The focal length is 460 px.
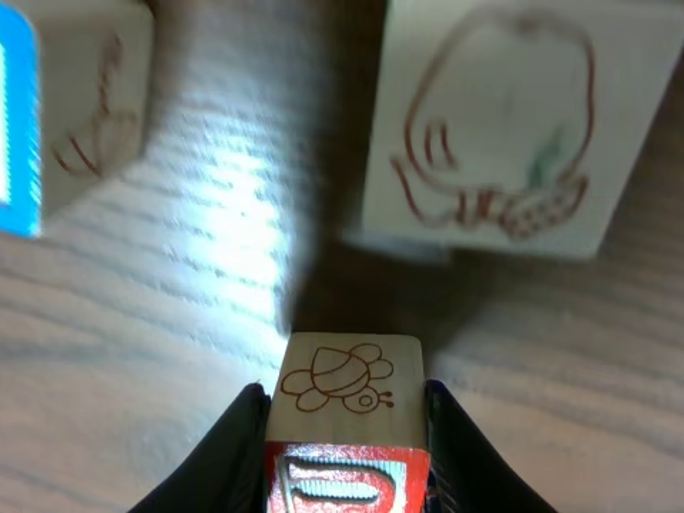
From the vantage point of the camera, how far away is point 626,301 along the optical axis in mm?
93

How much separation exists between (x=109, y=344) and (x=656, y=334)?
124mm

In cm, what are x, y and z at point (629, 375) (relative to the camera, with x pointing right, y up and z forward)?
(6.3, -2.6, 10.2)

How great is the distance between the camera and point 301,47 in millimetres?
75

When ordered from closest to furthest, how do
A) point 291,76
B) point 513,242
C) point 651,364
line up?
point 513,242
point 291,76
point 651,364

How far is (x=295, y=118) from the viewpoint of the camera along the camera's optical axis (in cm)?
8.1

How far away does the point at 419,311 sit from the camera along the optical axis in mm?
99

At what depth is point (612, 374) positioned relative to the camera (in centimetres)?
10.2

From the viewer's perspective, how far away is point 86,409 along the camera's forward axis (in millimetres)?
127

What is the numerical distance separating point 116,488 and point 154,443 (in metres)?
0.029

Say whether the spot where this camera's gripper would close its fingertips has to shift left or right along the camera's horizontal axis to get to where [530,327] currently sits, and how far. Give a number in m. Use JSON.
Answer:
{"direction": "right", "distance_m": 0.041}

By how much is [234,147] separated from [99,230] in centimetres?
3.7

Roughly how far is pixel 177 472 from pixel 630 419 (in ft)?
0.335

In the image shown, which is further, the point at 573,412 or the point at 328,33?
the point at 573,412

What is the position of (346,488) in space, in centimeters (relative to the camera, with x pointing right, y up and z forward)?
(0.1, -4.1, 8.2)

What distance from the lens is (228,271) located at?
0.099 meters

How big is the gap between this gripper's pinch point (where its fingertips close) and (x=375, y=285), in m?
0.030

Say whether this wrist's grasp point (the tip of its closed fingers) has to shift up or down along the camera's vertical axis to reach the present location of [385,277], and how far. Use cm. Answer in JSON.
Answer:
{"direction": "up", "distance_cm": 3.0}

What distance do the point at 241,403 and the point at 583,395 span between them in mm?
77

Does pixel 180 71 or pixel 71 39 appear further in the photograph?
pixel 180 71

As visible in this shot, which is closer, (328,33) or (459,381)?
(328,33)

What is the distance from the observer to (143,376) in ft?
0.386

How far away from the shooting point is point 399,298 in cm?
9.8

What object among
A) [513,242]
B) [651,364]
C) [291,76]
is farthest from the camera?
[651,364]

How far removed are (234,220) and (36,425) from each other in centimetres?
9.6

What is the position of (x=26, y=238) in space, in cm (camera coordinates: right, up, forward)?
(-6.9, 0.4, 10.0)

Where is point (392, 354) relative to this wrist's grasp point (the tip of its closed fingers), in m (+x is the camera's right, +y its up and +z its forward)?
(0.012, 0.014, 0.001)
